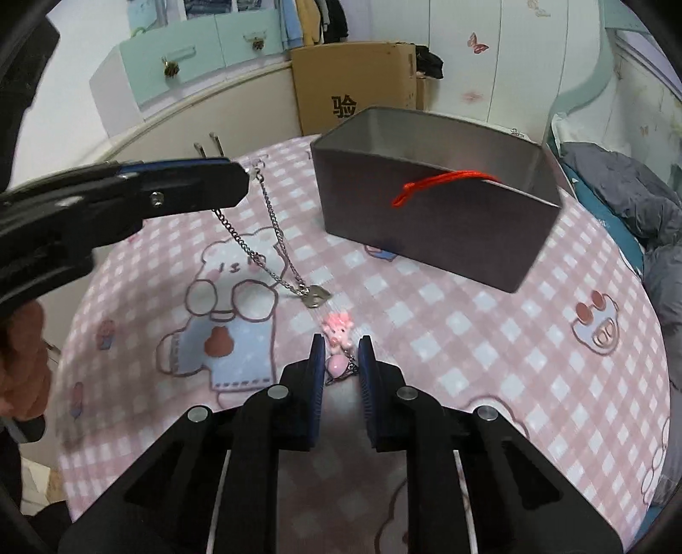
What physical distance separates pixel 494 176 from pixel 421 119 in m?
0.072

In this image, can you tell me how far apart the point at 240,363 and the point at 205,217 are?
6.05 inches

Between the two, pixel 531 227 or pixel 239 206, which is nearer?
pixel 531 227

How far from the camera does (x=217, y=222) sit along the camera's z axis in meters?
0.212

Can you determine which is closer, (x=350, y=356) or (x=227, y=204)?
(x=227, y=204)

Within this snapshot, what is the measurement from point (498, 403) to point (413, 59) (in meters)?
1.226

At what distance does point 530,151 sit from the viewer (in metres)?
0.139

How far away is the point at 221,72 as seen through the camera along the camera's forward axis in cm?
65.5

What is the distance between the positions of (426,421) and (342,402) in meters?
0.058

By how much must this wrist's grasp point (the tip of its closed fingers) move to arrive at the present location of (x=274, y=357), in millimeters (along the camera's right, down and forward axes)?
(-36, 6, 2)

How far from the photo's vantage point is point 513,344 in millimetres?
120

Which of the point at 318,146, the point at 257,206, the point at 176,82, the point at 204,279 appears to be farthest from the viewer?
the point at 176,82

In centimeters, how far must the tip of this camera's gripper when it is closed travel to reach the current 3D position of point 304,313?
3.2

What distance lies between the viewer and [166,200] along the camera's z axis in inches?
2.76

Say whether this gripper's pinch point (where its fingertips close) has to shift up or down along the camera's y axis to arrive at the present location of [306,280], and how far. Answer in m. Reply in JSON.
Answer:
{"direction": "up", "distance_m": 0.035}

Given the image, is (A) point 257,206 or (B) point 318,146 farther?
(A) point 257,206

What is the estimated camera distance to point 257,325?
0.145m

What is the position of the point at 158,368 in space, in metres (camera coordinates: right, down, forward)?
(-0.113, 0.057, 0.129)

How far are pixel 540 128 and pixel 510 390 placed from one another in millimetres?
1714

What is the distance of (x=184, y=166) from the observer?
7.5cm

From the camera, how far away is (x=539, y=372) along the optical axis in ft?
0.350

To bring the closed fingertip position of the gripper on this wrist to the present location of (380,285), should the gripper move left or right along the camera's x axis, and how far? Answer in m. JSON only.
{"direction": "right", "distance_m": 0.023}

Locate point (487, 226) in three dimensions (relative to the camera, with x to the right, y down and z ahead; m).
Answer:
(0.075, -0.026, 0.117)

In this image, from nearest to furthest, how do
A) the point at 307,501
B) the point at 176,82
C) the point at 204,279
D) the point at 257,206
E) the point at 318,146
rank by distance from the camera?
1. the point at 307,501
2. the point at 318,146
3. the point at 204,279
4. the point at 257,206
5. the point at 176,82

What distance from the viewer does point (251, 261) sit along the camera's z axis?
6.98 inches

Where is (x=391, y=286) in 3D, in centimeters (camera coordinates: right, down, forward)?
(3.0, 0.5, 15.3)

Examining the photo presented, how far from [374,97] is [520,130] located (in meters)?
1.024
